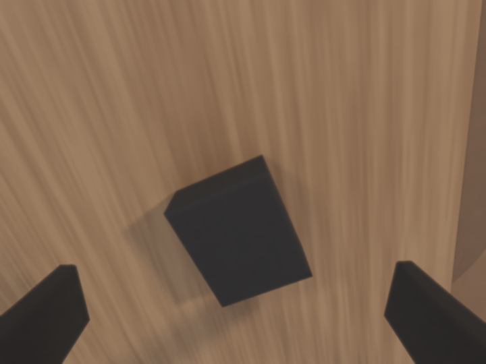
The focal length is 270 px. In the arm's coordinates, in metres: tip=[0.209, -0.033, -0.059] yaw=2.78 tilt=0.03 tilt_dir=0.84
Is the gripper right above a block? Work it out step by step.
Block: at (239, 232)
Where the gripper would land: (238, 259)
Error right in the image ≈ 0.000 m
Error up in the image ≈ 0.012 m
Image right, in the arm's axes = (cos(yaw), sin(yaw)) = (cos(2.78), sin(2.78)) = (-0.935, 0.354)
Image up, in the arm's axes = (-sin(yaw), cos(yaw)) = (-0.354, -0.935)
Move = error right · image right + error up · image up = 0.000 · (-0.935, 0.354) + 0.012 · (-0.354, -0.935) = (-0.004, -0.011) m
Target = tip + move = (0.209, -0.033) + (-0.004, -0.011) = (0.205, -0.044) m
Length of the move = √((-0.004)² + (-0.011)²) = 0.012 m
Lined up (within 0.02 m)? 0.012 < 0.02, so yes
